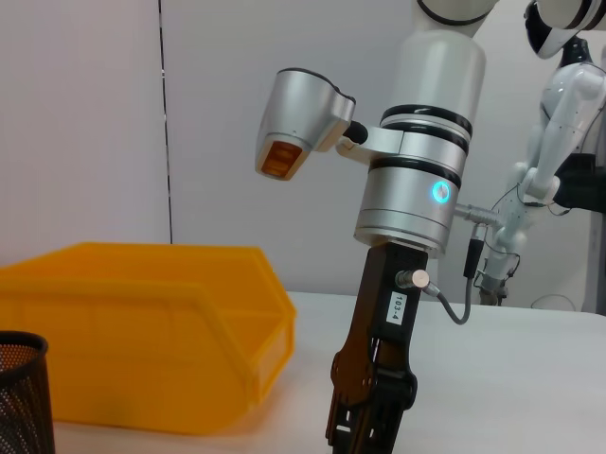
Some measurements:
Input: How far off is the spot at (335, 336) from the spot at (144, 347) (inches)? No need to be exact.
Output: approx 11 in
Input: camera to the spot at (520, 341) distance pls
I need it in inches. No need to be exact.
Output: The depth is 24 in.
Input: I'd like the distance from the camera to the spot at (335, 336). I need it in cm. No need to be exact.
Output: 65 cm.
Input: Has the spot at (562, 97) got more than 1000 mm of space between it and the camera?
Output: Yep.
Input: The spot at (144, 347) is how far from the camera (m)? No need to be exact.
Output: Roughly 0.42 m from the viewpoint.
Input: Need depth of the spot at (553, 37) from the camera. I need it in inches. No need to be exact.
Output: Maybe 73 in.
